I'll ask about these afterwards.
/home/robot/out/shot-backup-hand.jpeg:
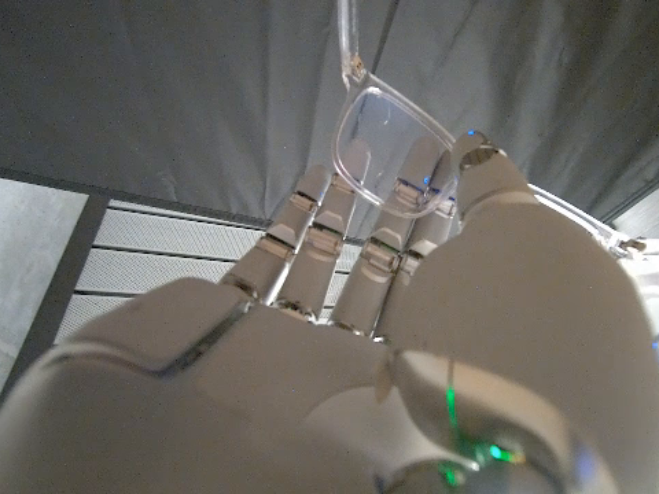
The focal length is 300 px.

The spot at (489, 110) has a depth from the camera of 57.1 cm.
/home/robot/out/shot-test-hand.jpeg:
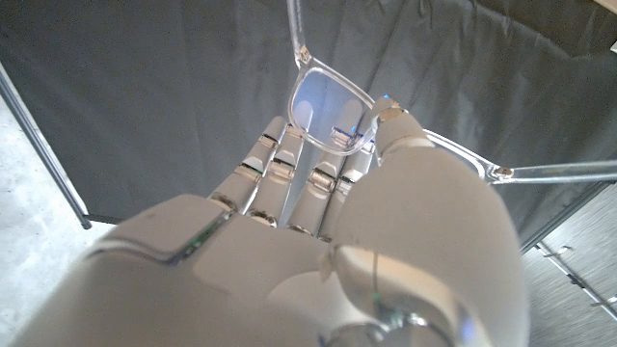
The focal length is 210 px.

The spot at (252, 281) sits 5.7 cm from the camera.
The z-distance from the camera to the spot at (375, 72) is 45.4 cm.
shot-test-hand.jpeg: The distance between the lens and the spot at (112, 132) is 53.3 cm.
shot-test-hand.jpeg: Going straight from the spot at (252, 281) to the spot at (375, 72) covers 48.6 cm.
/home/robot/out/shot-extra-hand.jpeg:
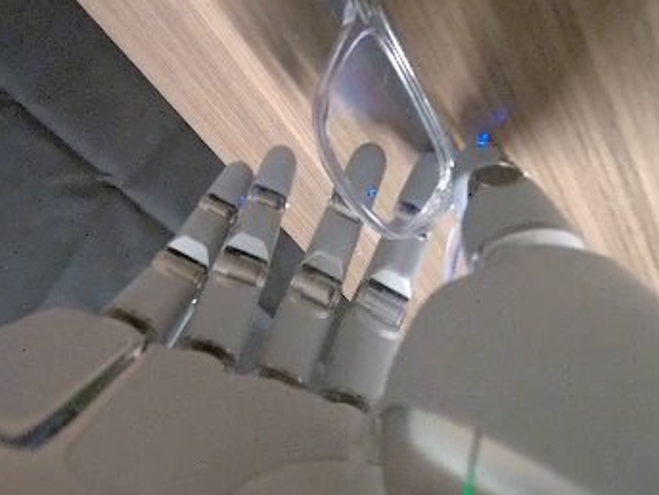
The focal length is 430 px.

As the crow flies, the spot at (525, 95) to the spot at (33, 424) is 12.6 cm.
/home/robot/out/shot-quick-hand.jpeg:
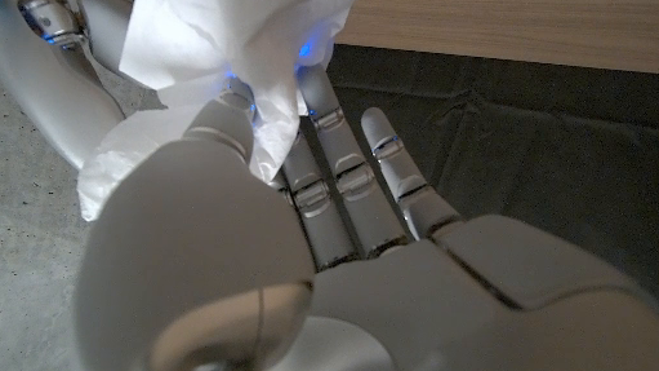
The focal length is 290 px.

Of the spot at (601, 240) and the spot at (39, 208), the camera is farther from the spot at (39, 208).
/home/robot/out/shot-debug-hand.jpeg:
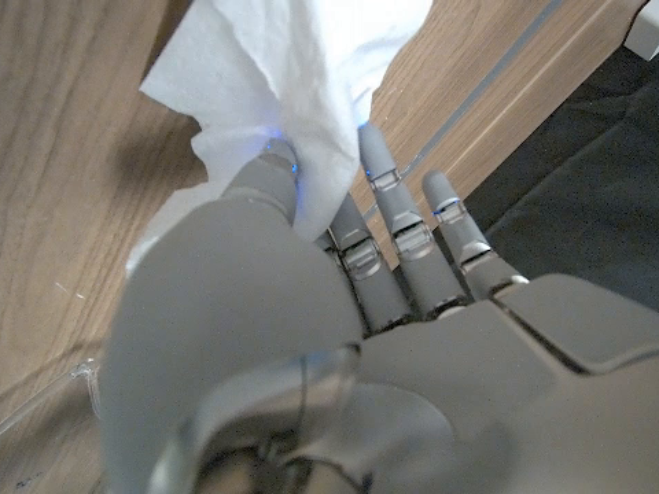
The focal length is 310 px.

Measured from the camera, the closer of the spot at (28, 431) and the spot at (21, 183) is the spot at (21, 183).
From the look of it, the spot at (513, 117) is 39.7 cm from the camera.
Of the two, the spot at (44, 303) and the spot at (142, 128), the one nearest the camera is the spot at (142, 128).
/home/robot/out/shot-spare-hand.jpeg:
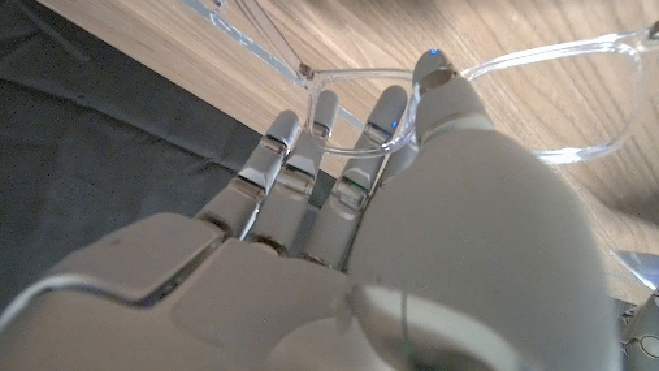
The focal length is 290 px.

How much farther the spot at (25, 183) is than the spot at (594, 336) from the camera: 34.6 cm.
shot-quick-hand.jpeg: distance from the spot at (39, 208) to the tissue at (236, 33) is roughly 89.1 cm
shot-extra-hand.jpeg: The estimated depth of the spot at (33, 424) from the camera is 5.7 cm.
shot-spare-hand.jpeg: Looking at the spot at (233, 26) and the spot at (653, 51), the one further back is the spot at (233, 26).
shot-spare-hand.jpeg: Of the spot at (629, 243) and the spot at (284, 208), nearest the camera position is the spot at (284, 208).
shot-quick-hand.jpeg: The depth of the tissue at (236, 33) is 10.3 cm.
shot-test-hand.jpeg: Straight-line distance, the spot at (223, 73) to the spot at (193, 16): 9.6 cm.
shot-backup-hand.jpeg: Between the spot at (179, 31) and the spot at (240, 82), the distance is 9.9 cm.
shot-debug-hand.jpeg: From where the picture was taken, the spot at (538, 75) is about 34.7 cm away.
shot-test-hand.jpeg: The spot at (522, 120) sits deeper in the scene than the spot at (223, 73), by 7.6 cm.
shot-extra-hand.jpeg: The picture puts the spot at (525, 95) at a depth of 11.7 cm.
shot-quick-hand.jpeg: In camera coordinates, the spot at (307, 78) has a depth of 13.2 cm.
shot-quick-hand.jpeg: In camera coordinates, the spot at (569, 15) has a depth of 37.7 cm.
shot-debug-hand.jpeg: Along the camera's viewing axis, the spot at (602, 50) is 40.0 cm out.
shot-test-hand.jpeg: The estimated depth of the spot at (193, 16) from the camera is 39.6 cm.
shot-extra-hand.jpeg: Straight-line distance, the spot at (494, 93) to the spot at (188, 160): 30.3 cm.
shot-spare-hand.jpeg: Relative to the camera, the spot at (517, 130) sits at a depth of 21.1 cm.
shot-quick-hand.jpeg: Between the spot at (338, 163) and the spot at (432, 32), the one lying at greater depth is the spot at (432, 32).
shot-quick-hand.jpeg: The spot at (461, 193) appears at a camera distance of 53.9 cm.
